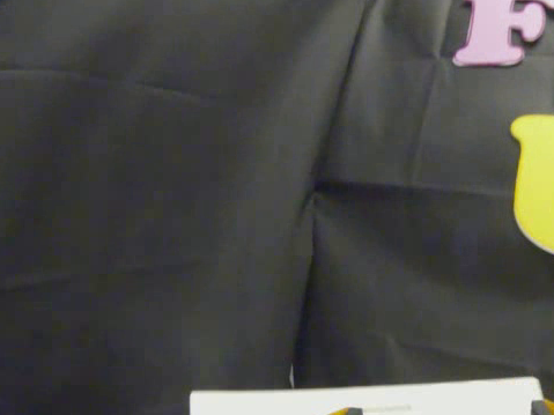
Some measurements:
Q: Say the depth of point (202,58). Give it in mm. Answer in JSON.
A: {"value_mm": 779}
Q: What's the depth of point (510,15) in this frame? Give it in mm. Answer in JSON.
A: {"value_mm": 728}
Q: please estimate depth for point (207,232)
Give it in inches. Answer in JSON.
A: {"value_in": 31.9}
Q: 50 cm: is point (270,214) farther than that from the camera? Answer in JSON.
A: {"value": true}
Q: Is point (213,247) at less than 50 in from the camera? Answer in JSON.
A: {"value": true}
